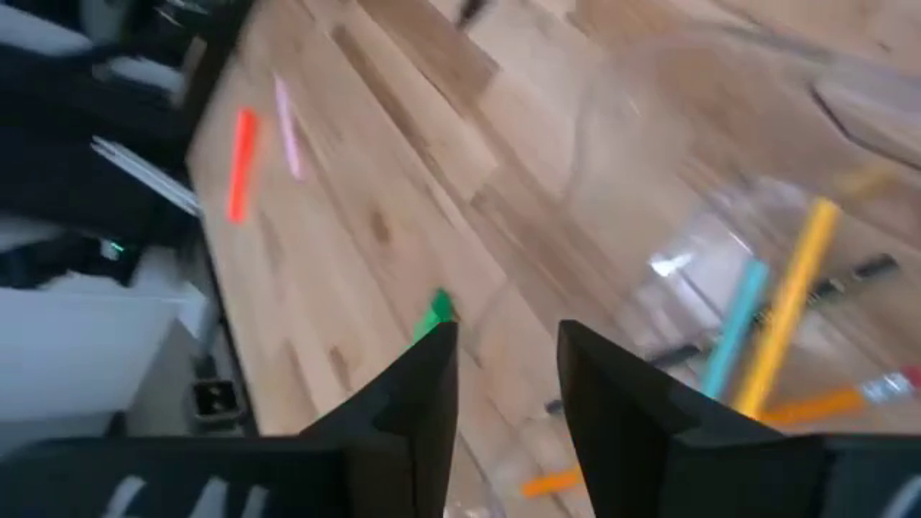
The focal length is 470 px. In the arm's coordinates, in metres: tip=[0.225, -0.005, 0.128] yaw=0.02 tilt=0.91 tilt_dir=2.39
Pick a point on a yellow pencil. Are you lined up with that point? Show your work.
Yellow pencil: pixel (813, 239)
Going straight down, the gripper lands at: (702, 351)
Gap right in the picture ≈ 0.047 m
Gap up in the picture ≈ 0.044 m
Picture right, in the arm's axes = (cos(yaw), sin(yaw)) = (cos(0.02), sin(0.02)) = (1.000, 0.020)
Picture up, in the arm's axes = (-sin(yaw), cos(yaw)) = (-0.020, 1.000)
Move = gap right × picture right + gap up × picture up = 0.047 × (1.000, 0.020) + 0.044 × (-0.020, 1.000) = (0.046, 0.045) m
New position = tip + move = (0.225, -0.005) + (0.046, 0.045) = (0.271, 0.040) m
Length of the move = √(0.046² + 0.045²) = 0.064 m
Lined up (within 0.02 m)? 0.064 ≥ 0.02, so no
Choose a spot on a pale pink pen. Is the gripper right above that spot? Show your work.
Pale pink pen: pixel (292, 156)
Going straight down, the gripper lands at: (702, 351)
Gap right in the picture ≈ -0.373 m
Gap up in the picture ≈ 0.205 m
Picture right, in the arm's axes = (cos(yaw), sin(yaw)) = (cos(0.02), sin(0.02)) = (1.000, 0.020)
Picture up, in the arm's axes = (-sin(yaw), cos(yaw)) = (-0.020, 1.000)
Move = gap right × picture right + gap up × picture up = -0.373 × (1.000, 0.020) + 0.205 × (-0.020, 1.000) = (-0.377, 0.198) m
New position = tip + move = (0.225, -0.005) + (-0.377, 0.198) = (-0.152, 0.193) m
Length of the move = √((-0.377)² + 0.198²) = 0.426 m
Lined up (within 0.02 m)? 0.426 ≥ 0.02, so no
